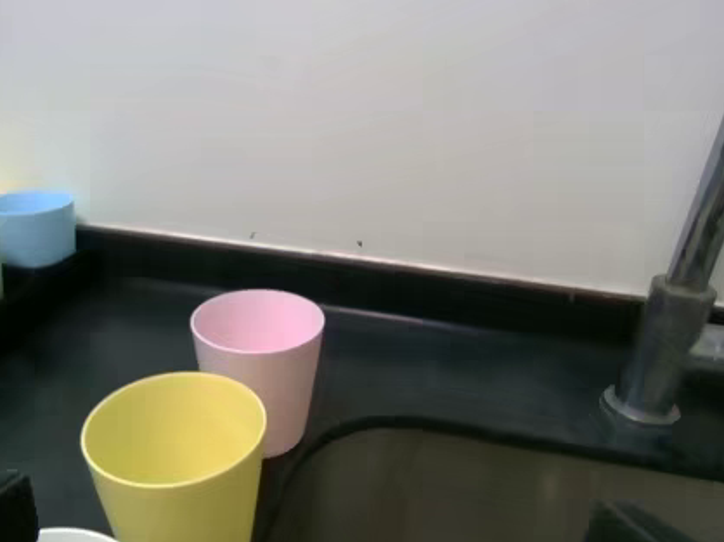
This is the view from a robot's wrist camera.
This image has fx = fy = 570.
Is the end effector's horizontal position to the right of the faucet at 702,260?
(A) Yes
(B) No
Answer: (B)
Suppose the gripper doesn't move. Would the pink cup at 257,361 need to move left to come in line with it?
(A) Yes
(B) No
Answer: (B)
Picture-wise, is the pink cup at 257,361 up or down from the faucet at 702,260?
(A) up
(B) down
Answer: (B)
